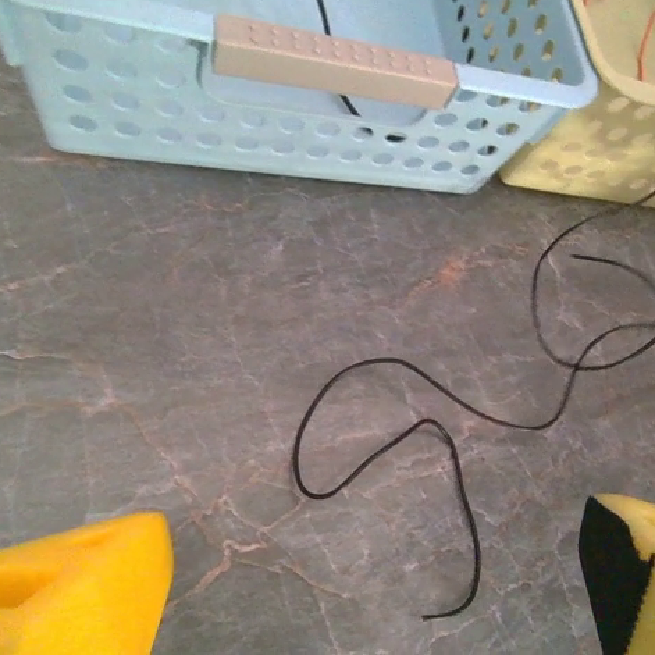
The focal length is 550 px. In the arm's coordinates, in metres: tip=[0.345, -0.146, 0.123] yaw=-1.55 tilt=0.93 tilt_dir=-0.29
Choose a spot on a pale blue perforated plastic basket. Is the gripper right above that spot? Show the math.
Pale blue perforated plastic basket: pixel (125, 85)
Where the gripper would land: (258, 545)
Offset right in the picture ≈ -0.064 m
Offset up in the picture ≈ 0.138 m
Picture right, in the arm's axes = (cos(yaw), sin(yaw)) = (cos(-1.55), sin(-1.55)) = (0.021, -1.000)
Picture up, in the arm's axes = (-sin(yaw), cos(yaw)) = (1.000, 0.021)
Move = offset right · picture right + offset up · picture up = -0.064 · (0.021, -1.000) + 0.138 · (1.000, 0.021) = (0.137, 0.067) m
Target = tip + move = (0.345, -0.146) + (0.137, 0.067) = (0.482, -0.079) m
Distance to move = √(0.137² + 0.067²) = 0.153 m
Lined up (within 0.02 m)? 0.153 ≥ 0.02, so no
